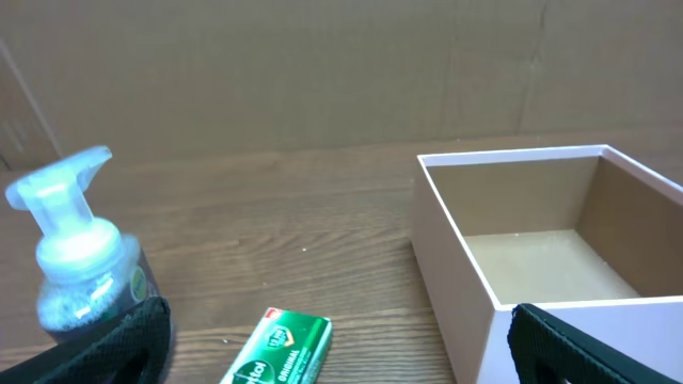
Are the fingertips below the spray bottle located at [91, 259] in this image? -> yes
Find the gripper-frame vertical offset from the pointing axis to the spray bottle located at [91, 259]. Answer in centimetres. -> down by 5.2 centimetres
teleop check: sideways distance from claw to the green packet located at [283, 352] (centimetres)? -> left by 4.1 centimetres
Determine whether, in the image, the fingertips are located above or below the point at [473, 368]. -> above
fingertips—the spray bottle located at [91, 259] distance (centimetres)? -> ~18.1 centimetres
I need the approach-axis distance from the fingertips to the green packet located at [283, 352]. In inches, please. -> ~3.8 inches
